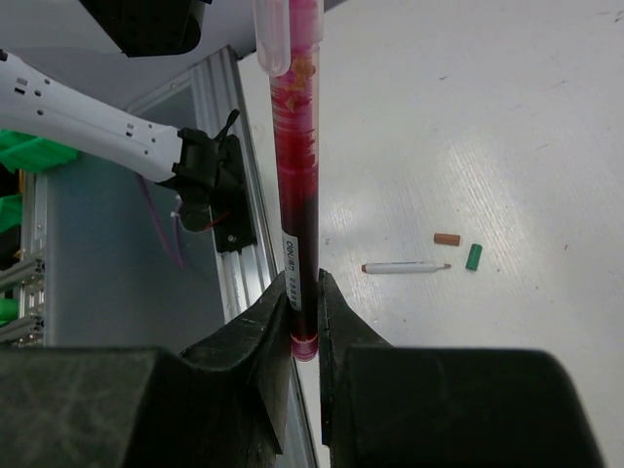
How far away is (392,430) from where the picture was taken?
0.099 feet

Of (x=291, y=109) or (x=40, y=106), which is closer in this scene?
(x=291, y=109)

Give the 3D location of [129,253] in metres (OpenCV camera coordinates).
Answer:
(-0.349, 0.038, 0.700)

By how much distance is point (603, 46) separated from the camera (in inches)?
18.34

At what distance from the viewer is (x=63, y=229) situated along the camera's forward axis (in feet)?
2.600

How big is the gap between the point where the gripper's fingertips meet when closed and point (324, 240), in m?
0.403

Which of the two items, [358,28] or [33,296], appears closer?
[358,28]

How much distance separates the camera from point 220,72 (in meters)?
0.715

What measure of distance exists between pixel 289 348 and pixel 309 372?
1.379ft

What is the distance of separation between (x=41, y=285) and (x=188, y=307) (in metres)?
0.392

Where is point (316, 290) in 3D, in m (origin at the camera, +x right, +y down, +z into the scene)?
(-0.001, 0.018, 0.116)

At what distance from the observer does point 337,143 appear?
1.913 feet

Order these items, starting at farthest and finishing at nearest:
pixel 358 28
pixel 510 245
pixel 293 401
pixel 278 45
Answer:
pixel 358 28 → pixel 293 401 → pixel 510 245 → pixel 278 45

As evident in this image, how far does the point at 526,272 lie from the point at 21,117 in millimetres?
556

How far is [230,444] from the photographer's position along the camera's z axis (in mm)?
61

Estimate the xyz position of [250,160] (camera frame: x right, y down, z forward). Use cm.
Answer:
(-11.5, -11.9, 63.5)

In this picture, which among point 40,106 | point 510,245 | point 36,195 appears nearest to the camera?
point 40,106

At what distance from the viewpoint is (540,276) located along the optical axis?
0.434 meters

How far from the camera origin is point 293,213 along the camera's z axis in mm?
92

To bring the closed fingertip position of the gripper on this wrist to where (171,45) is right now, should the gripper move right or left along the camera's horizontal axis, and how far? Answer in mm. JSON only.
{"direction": "left", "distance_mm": 91}

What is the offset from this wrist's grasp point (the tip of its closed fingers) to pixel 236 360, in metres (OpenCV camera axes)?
(-0.009, 0.004, -0.081)

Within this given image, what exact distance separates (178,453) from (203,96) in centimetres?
76.1

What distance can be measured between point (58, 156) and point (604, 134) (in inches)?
37.62

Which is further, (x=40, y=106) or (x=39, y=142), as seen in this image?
(x=39, y=142)

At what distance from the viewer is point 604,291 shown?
40.7 centimetres

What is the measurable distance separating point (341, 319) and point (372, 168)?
473 millimetres

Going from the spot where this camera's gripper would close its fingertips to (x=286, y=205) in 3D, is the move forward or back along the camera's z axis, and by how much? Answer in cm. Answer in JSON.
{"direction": "back", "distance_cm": 5.8}
